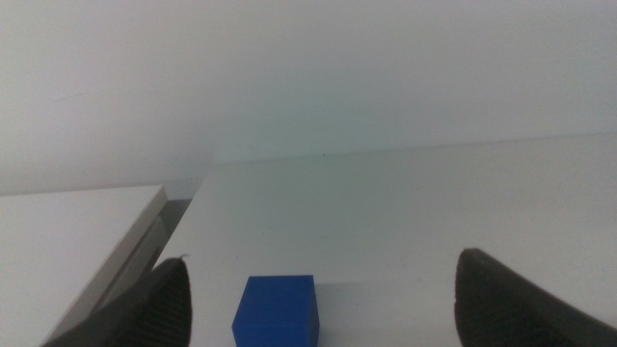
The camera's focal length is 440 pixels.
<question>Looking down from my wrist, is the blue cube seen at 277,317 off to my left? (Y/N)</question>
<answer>Y</answer>
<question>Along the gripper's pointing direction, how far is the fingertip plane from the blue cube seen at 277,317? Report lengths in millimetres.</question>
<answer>Approx. 142 mm.</answer>
